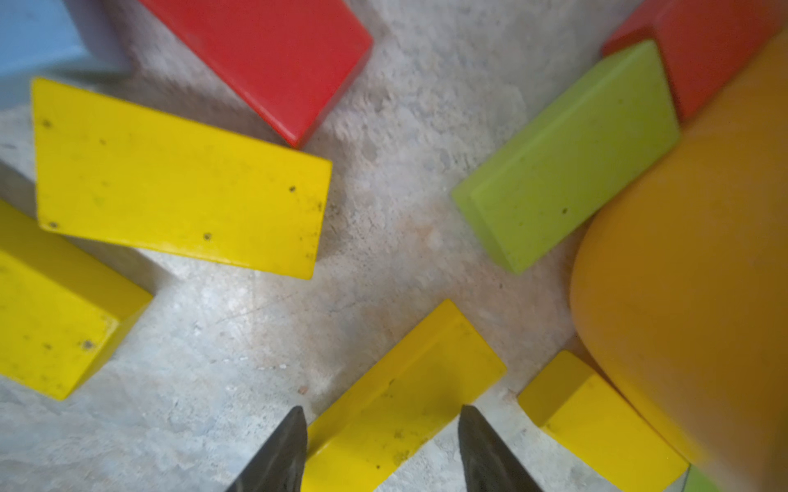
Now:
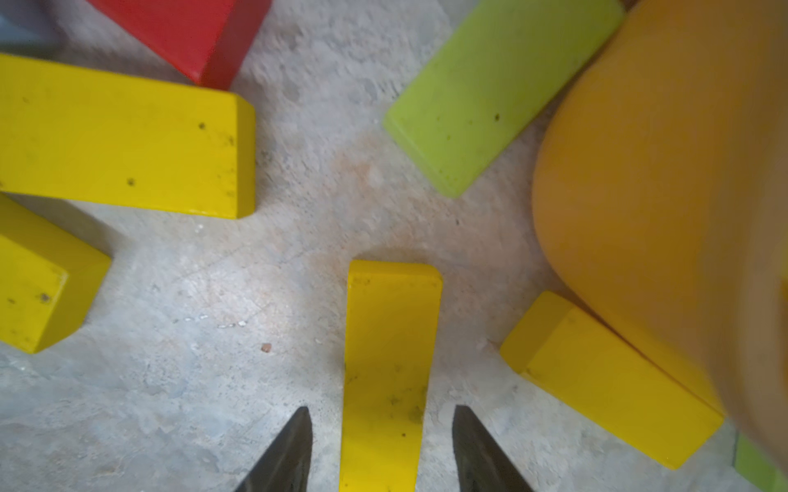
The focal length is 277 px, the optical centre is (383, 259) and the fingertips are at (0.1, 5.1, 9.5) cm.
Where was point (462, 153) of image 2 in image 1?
[530, 238]
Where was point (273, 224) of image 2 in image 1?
[330, 274]
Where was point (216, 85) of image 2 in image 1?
[303, 142]
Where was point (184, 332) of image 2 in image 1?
[221, 372]
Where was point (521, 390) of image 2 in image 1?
[529, 433]
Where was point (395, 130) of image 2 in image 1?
[474, 209]
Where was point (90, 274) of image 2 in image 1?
[133, 315]
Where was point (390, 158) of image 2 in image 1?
[452, 224]
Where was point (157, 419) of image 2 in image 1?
[177, 456]
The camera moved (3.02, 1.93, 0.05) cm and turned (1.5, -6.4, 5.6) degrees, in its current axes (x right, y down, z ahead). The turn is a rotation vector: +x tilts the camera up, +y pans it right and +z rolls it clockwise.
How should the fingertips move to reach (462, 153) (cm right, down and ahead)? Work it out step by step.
In image 1: (530, 238)
Lens distortion: small
Without the rotation = (530, 238) rotated by (-1.5, 6.4, -5.6) degrees = (569, 227)
Disparity in x = 569 - 462 = 107 px
Pixels from centre = 569 - 383 = 186 px
Depth = (focal length · move right - pixels from centre · move ahead) / disparity = (277 · 3.02 - 186 · 0.05) / 107 = (836.54 - 9.3) / 107 = 827.24 / 107 = 7.7 cm
Right of the camera ≈ 2.2 cm
Down from the camera ≈ -2.8 cm
Offset = (right, down, depth) - fingertips = (2.2, -2.8, 7.7) - (0.1, 5.1, 9.5) = (2.1, -7.9, -1.8) cm
Between the fingers? no
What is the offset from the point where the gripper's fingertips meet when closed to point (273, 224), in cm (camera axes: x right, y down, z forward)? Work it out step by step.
In image 1: (330, 274)
Lens distortion: small
Without the rotation = (330, 274) rotated by (-1.5, 6.4, -5.6) degrees = (363, 285)
Disparity in x = 363 - 273 = 90 px
Pixels from centre = 363 - 383 = -20 px
Depth = (focal length · move right - pixels from centre · move ahead) / disparity = (277 · 3.02 - (-20) · 0.05) / 90 = (836.54 - (-1)) / 90 = 837.54 / 90 = 9.3 cm
Right of the camera = (x - centre x) · depth / focal length = (273 - 383) · 9.3 / 277 = -3.7 cm
Down from the camera = (y - centre y) · depth / focal length = (224 - 259) · 9.3 / 277 = -1.2 cm
Offset = (right, down, depth) - fingertips = (-3.7, -1.2, 9.3) - (0.1, 5.1, 9.5) = (-3.8, -6.3, -0.2) cm
Between the fingers? no
